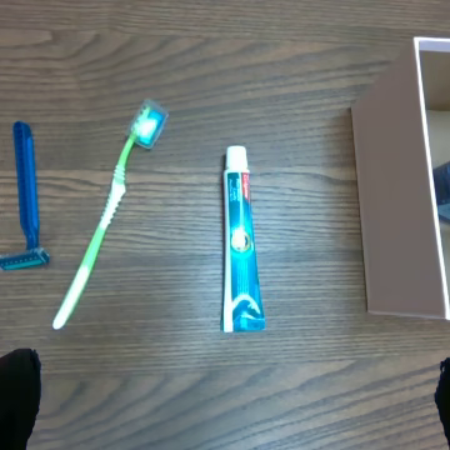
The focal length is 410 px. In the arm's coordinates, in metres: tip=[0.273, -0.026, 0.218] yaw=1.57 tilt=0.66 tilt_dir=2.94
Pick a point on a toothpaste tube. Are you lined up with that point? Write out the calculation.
Toothpaste tube: at (244, 314)
Where the gripper would land if it went straight down: (193, 323)
Offset right in the image ≈ 0.038 m
Offset up in the image ≈ 0.007 m
Image right, in the arm's axes = (cos(yaw), sin(yaw)) = (cos(1.57), sin(1.57)) = (0.001, 1.000)
Image up, in the arm's axes = (-sin(yaw), cos(yaw)) = (-1.000, 0.001)
Move = offset right × image right + offset up × image up = 0.038 × (0.001, 1.000) + 0.007 × (-1.000, 0.001) = (-0.007, 0.038) m
Goal = tip + move = (0.273, -0.026) + (-0.007, 0.038) = (0.266, 0.012) m
Distance to move = √((-0.007)² + 0.038²) = 0.039 m
Lined up (within 0.02 m)? 0.039 ≥ 0.02, so no
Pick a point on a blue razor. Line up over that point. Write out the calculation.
Blue razor: at (35, 256)
Where the gripper would land if it went straight down: (193, 323)
Offset right in the image ≈ -0.115 m
Offset up in the image ≈ 0.046 m
Image right, in the arm's axes = (cos(yaw), sin(yaw)) = (cos(1.57), sin(1.57)) = (0.001, 1.000)
Image up, in the arm's axes = (-sin(yaw), cos(yaw)) = (-1.000, 0.001)
Move = offset right × image right + offset up × image up = -0.115 × (0.001, 1.000) + 0.046 × (-1.000, 0.001) = (-0.046, -0.115) m
Goal = tip + move = (0.273, -0.026) + (-0.046, -0.115) = (0.227, -0.141) m
Distance to move = √((-0.046)² + (-0.115)²) = 0.124 m
Lined up to begin with (within 0.02 m)? 0.124 ≥ 0.02, so no
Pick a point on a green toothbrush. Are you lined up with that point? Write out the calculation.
Green toothbrush: at (153, 116)
Where the gripper would land if it went straight down: (193, 323)
Offset right in the image ≈ -0.039 m
Offset up in the image ≈ 0.161 m
Image right, in the arm's axes = (cos(yaw), sin(yaw)) = (cos(1.57), sin(1.57)) = (0.001, 1.000)
Image up, in the arm's axes = (-sin(yaw), cos(yaw)) = (-1.000, 0.001)
Move = offset right × image right + offset up × image up = -0.039 × (0.001, 1.000) + 0.161 × (-1.000, 0.001) = (-0.161, -0.039) m
Goal = tip + move = (0.273, -0.026) + (-0.161, -0.039) = (0.112, -0.065) m
Distance to move = √((-0.161)² + (-0.039)²) = 0.166 m
Lined up (within 0.02 m)? 0.166 ≥ 0.02, so no
